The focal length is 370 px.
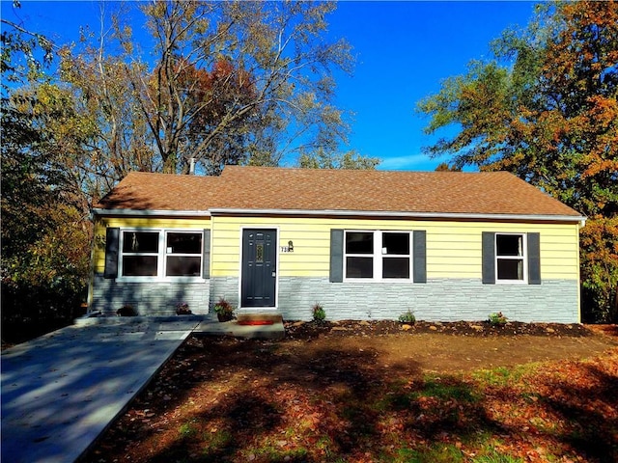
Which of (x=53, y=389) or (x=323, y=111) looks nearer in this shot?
(x=53, y=389)

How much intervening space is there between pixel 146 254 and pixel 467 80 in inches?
692

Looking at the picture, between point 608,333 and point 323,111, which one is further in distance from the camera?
point 323,111

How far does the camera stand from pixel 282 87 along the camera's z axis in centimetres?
2061

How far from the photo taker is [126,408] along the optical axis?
13.5 feet

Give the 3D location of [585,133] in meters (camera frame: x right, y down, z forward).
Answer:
(10.67, -3.78, 14.23)

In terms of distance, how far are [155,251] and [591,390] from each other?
31.8 ft

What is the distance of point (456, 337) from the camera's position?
8.29 meters

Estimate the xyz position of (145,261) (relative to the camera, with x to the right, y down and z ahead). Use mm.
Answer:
(-4439, 825, 10000)

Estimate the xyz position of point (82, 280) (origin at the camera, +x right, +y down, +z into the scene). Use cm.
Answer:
(-735, 158, 1198)

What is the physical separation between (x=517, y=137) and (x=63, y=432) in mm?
18356

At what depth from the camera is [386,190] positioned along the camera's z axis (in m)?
11.1

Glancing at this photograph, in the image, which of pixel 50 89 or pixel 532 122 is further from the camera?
pixel 532 122

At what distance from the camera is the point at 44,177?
30.4ft

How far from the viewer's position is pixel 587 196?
1412cm

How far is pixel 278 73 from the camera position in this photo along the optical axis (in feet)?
67.0

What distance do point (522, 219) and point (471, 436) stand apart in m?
7.68

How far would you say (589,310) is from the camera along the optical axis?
14.1 m

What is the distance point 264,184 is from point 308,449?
850 cm

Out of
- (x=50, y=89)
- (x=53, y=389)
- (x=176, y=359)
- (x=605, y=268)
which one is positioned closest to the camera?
(x=53, y=389)

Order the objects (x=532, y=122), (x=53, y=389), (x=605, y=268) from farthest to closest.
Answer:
(x=532, y=122)
(x=605, y=268)
(x=53, y=389)

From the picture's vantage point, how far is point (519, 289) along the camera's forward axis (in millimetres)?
9750

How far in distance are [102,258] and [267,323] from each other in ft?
16.2
